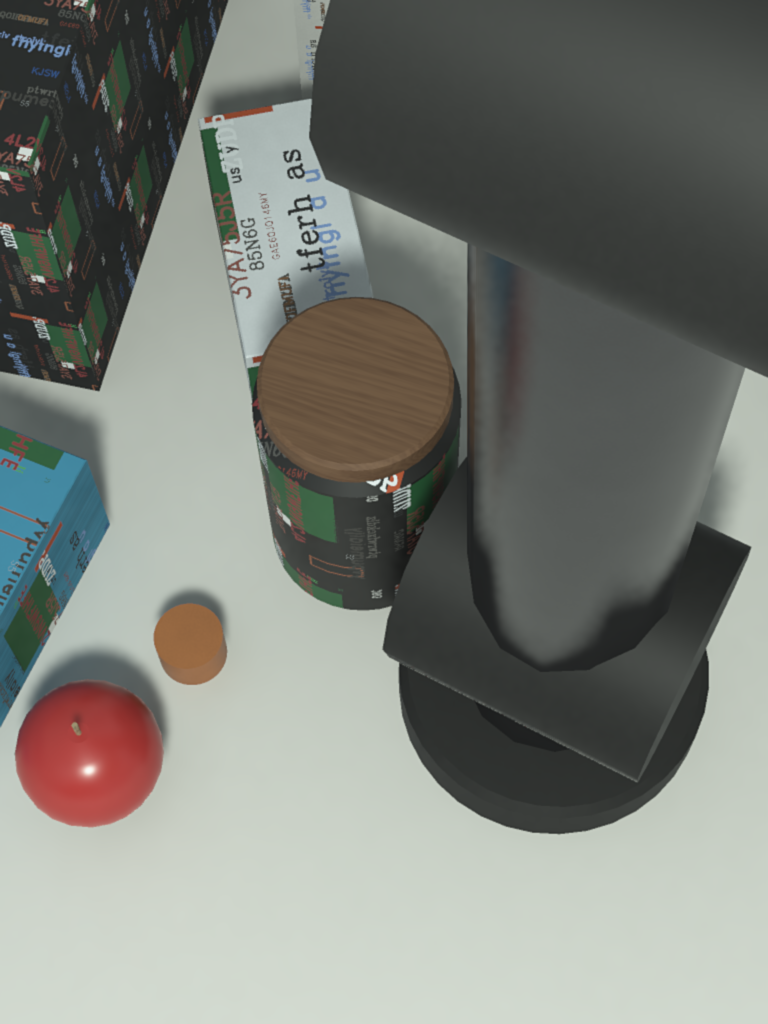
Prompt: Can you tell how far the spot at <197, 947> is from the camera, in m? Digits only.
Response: 0.817

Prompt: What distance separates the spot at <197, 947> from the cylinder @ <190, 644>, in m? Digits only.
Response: 0.135

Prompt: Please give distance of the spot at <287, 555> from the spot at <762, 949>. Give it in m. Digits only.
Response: 0.274

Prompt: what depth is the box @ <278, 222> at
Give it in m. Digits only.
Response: 0.888

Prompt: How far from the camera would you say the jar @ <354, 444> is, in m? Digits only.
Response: 0.747

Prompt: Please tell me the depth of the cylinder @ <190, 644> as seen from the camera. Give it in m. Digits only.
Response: 0.851

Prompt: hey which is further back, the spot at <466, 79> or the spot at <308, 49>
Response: spot at <308, 49>

